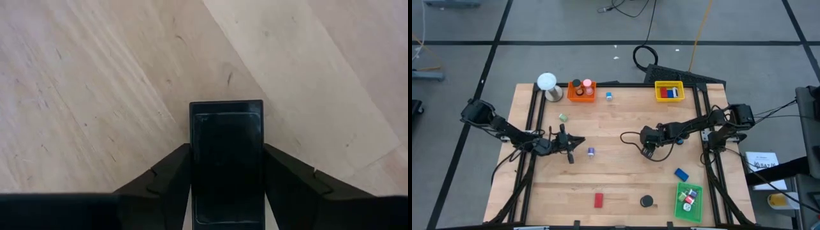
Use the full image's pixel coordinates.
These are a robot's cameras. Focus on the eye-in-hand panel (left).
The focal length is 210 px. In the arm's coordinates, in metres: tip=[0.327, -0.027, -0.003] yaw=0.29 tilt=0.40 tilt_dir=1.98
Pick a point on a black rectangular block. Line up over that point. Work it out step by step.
Black rectangular block: at (226, 160)
Spot straight below the gripper: (225, 150)
Gap right in the image ≈ 0.000 m
Gap up in the image ≈ -0.002 m
Image right, in the arm's axes = (cos(yaw), sin(yaw)) = (cos(0.29), sin(0.29)) = (0.958, 0.286)
Image up, in the arm's axes = (-sin(yaw), cos(yaw)) = (-0.286, 0.958)
Move = gap right · image right + gap up · image up = 0.000 · (0.958, 0.286) + (-0.002) · (-0.286, 0.958) = (0.001, -0.002) m
New position = tip + move = (0.327, -0.027) + (0.001, -0.002) = (0.328, -0.029) m
Distance to move = √(0.001² + (-0.002)²) = 0.002 m
Lined up before the move (within 0.02 m)? 0.002 < 0.02, so yes
